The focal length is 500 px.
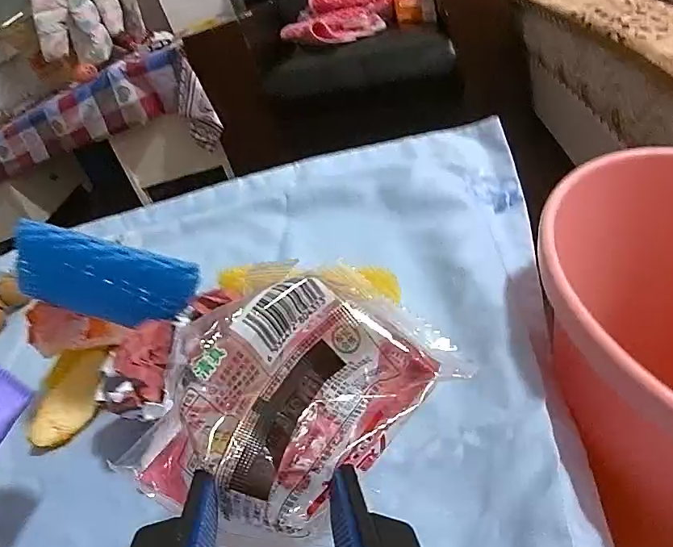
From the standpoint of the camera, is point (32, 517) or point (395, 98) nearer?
point (32, 517)

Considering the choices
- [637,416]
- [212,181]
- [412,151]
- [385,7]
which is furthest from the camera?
[212,181]

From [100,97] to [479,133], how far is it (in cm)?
142.4

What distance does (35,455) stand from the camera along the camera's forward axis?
0.755 feet

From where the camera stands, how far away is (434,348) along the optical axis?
14.1 cm

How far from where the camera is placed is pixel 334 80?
1.31 meters

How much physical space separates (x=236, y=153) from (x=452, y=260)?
1352 millimetres

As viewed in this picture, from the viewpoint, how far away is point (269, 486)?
113 millimetres

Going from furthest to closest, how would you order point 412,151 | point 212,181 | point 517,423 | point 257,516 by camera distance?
point 212,181 → point 412,151 → point 517,423 → point 257,516

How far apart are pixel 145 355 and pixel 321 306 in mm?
105

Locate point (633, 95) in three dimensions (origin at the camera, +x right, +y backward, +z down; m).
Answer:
(0.472, -0.648, -0.297)

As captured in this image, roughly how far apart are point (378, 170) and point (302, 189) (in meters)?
0.06

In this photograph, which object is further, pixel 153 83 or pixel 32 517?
pixel 153 83

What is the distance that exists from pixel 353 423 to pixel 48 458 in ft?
0.66

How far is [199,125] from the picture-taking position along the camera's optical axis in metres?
1.45

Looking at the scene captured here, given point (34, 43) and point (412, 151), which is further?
point (34, 43)

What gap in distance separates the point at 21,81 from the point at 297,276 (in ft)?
8.67

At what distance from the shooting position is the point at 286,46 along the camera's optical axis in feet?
4.99

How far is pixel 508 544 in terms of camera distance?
0.14 metres

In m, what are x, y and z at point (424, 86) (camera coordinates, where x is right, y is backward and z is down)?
(0.249, -1.295, -0.519)

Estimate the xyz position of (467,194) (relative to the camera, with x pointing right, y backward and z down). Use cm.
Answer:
(8.6, -31.6, -5.3)

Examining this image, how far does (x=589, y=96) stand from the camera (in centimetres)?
85.0

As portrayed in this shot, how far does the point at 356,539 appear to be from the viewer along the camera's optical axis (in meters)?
0.09
